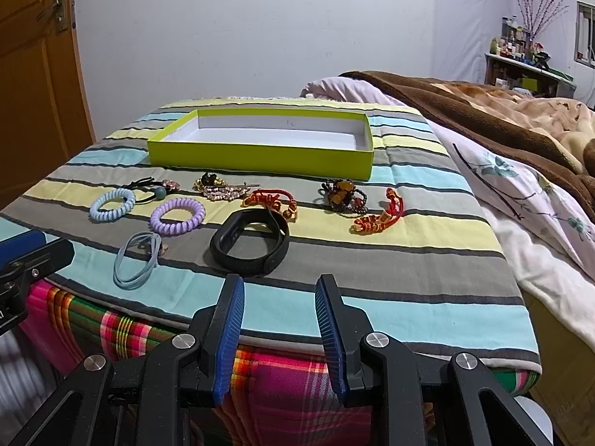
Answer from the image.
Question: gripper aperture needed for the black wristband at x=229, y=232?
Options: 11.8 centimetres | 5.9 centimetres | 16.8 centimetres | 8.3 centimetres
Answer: 5.9 centimetres

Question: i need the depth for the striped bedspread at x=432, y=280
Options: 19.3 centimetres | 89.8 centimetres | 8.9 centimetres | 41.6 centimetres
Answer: 19.3 centimetres

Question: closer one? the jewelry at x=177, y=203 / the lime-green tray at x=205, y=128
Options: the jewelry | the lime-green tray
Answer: the jewelry

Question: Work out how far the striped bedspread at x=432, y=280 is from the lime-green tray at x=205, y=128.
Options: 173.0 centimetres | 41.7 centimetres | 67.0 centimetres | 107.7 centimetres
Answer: 41.7 centimetres

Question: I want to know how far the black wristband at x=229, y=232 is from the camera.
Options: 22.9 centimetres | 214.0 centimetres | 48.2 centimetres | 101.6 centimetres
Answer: 22.9 centimetres

